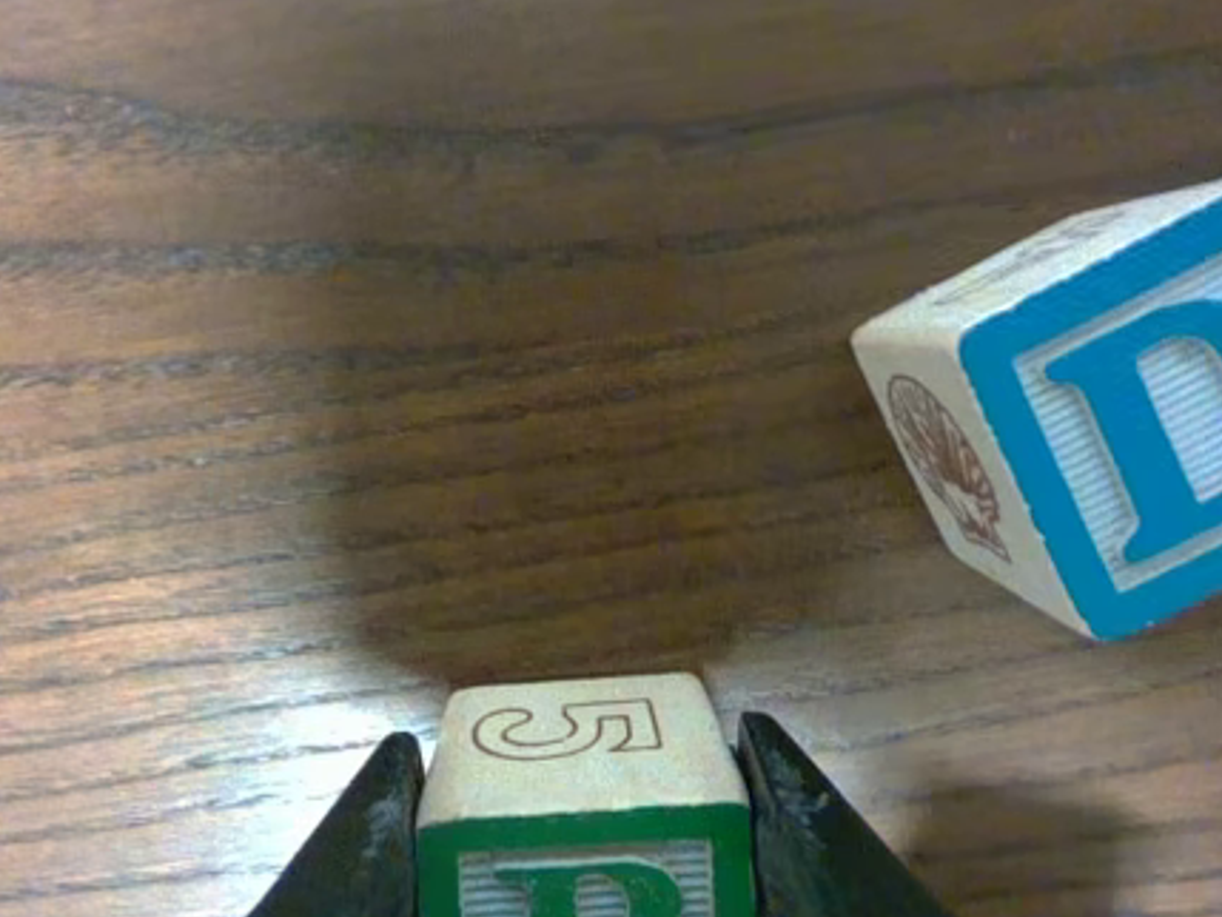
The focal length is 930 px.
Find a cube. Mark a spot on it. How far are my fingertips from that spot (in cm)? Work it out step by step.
Where the fingertips would meet: pixel (556, 810), depth ≈ 9.5 cm
Cube: pixel (582, 818), depth ≈ 7.9 cm
Ahead = object depth - fingertip depth = 7.9 - 9.5 = -1.6 cm
Right of the fingertips ≈ 0.2 cm
Down from the fingertips ≈ -0.5 cm
Total distance = √(ahead² + right² + down²) = √((-1.6)² + 0.2² + (-0.5)²) = 1.7 cm
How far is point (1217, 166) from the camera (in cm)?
10.1
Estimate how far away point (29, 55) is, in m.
0.10
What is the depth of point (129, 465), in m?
0.11
